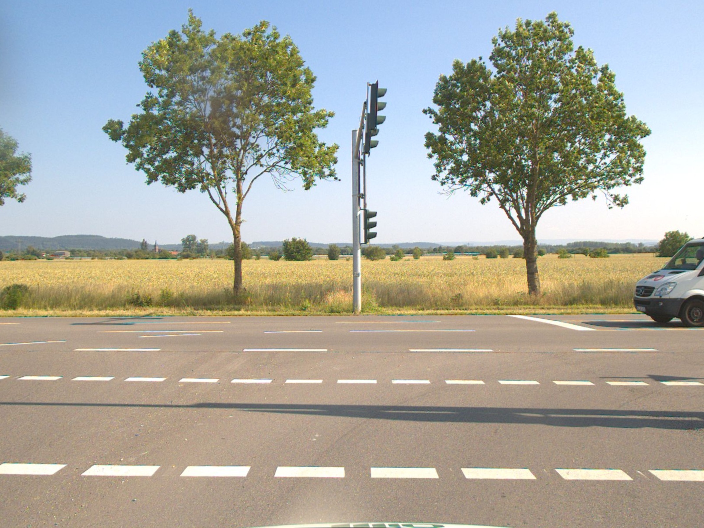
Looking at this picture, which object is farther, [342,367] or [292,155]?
[292,155]

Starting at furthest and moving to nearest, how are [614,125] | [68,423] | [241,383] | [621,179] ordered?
[614,125] > [621,179] > [241,383] > [68,423]

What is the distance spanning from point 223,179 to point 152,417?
26.4m

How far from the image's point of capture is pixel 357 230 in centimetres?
2496

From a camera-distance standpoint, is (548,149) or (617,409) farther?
(548,149)

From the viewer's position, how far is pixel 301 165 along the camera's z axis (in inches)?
1303

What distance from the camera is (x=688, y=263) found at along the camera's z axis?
18.4 meters

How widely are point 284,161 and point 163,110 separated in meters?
6.55

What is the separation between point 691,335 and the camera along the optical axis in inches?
609

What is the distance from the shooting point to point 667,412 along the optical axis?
24.0 ft

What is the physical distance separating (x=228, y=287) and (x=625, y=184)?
20.5 m

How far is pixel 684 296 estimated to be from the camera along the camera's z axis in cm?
1791

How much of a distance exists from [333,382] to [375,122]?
434 inches

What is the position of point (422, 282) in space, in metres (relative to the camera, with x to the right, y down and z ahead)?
(3.97, 1.02, 40.23)

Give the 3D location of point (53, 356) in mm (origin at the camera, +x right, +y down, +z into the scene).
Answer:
(-4904, 1451, 11684)

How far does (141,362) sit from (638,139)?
28873mm

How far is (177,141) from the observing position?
32419mm

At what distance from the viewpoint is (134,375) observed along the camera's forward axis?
31.4 ft

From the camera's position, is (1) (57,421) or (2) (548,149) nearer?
(1) (57,421)

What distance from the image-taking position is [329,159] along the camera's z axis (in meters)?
35.9

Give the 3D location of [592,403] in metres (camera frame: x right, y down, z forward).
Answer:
(2.61, 1.44, 7.74)

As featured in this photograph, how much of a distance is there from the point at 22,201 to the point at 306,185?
14573 millimetres

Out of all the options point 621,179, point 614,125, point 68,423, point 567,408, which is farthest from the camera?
point 614,125
